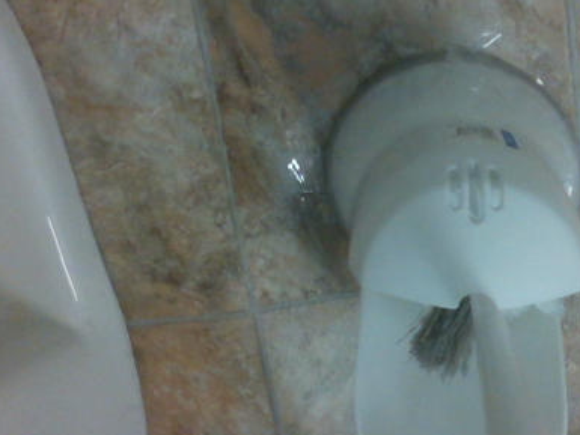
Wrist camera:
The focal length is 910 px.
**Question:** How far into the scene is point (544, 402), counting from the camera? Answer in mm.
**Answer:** 392 mm

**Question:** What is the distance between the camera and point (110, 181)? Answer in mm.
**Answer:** 514 mm

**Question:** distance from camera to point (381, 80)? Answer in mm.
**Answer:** 469 mm

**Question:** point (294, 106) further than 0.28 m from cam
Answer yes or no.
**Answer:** Yes

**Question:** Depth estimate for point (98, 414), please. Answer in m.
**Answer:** 0.518 m

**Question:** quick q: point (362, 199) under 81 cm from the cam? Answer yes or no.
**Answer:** Yes

